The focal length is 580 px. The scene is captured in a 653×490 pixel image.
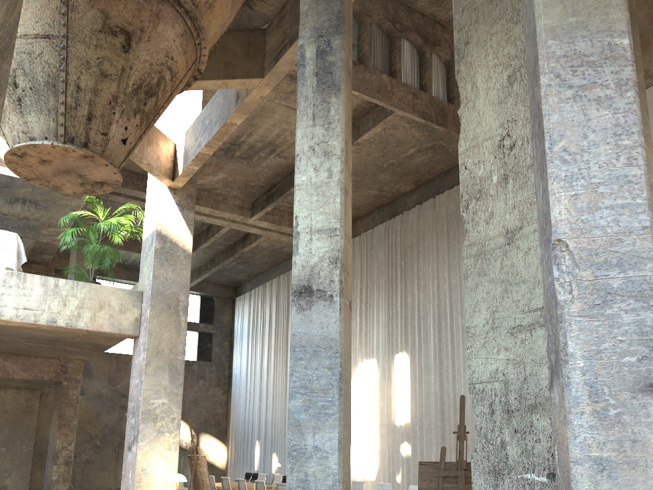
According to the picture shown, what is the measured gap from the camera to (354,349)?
18458 mm

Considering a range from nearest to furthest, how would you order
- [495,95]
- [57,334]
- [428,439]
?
[495,95], [57,334], [428,439]

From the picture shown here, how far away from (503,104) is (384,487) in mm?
9465

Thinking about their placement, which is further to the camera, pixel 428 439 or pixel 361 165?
pixel 361 165

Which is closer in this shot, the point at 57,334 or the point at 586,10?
the point at 586,10

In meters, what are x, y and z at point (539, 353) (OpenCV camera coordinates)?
(1.07, 0.54, 2.87)

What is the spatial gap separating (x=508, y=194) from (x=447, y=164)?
13.4m

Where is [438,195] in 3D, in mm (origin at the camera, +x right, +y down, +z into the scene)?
(3137, -1378, 16699)

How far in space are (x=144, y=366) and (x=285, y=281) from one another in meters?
15.1

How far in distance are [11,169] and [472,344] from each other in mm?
3619

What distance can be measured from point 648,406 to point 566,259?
541 mm

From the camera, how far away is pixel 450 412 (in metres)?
14.4

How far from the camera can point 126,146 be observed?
4.61 meters

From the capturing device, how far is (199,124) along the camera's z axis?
8.62 metres

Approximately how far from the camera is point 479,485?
2983 millimetres

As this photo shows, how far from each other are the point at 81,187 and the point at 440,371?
39.2ft

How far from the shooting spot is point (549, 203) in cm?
210

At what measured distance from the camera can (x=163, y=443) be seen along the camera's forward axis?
817 cm

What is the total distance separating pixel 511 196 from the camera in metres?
3.27

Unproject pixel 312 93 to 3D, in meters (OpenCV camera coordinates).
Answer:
(-0.09, -0.99, 4.02)

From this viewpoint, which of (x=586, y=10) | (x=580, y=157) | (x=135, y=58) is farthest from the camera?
(x=135, y=58)

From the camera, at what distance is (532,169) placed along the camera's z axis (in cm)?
318

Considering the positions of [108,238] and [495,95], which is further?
[108,238]
